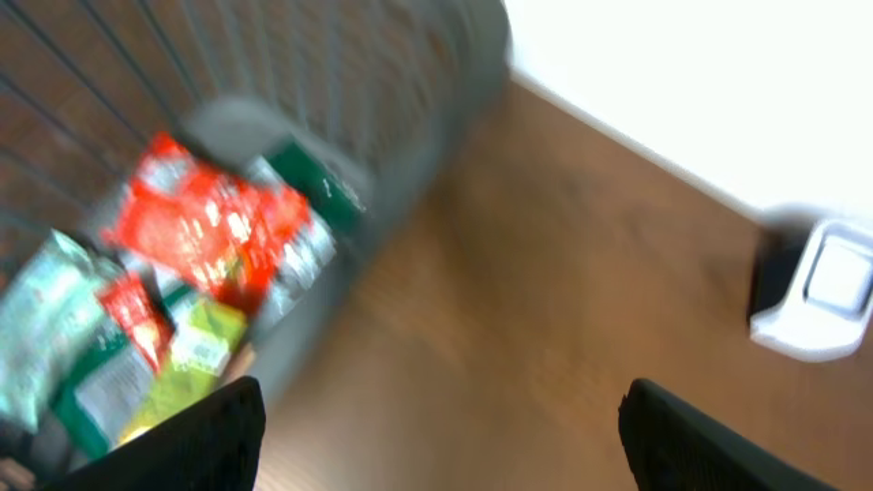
If this photo were flipped vertically, which side would the red snack bag at (126, 302) be on, right or left?
left
If the image were cropped to keep only x >= width / 2, would the packet at (52, 315) be cut out?
yes
